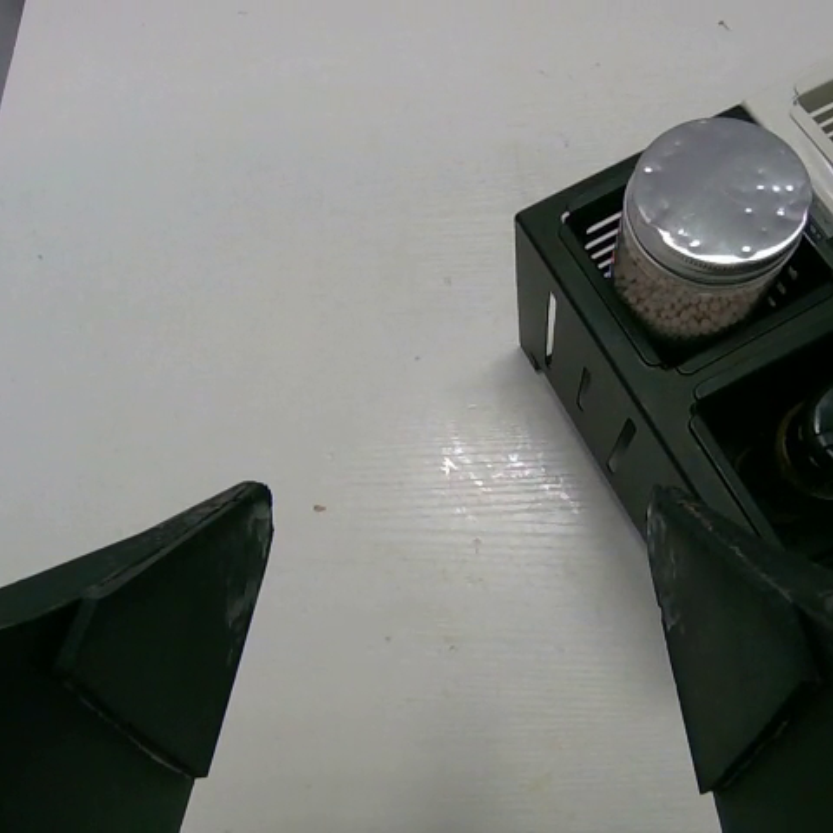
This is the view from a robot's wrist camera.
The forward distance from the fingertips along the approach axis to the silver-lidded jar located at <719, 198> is 11.0 cm.
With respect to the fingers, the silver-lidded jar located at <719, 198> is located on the right.
